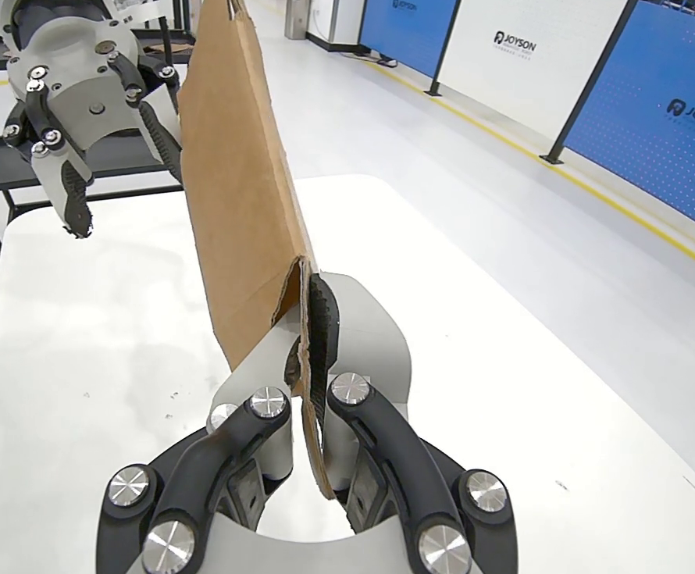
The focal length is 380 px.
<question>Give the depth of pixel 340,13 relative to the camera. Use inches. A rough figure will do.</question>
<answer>159</answer>
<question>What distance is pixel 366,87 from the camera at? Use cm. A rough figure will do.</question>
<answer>360</answer>
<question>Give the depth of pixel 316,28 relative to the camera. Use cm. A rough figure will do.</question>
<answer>430</answer>
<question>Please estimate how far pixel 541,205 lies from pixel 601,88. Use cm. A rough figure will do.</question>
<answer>105</answer>
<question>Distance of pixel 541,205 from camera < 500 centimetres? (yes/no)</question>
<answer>Yes.</answer>
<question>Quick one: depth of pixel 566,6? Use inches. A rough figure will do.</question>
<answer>105</answer>
